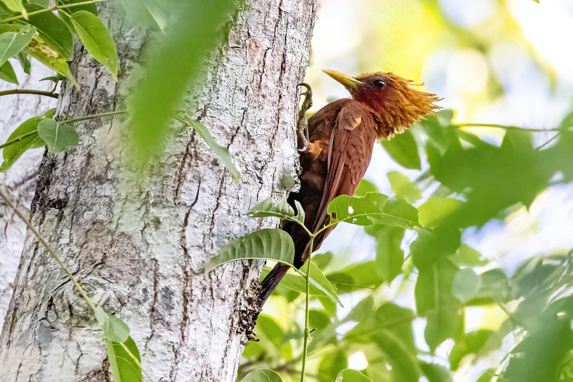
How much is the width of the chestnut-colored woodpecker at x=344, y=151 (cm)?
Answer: About 7.0 centimetres.
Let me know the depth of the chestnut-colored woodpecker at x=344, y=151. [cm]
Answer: About 63.9 centimetres.
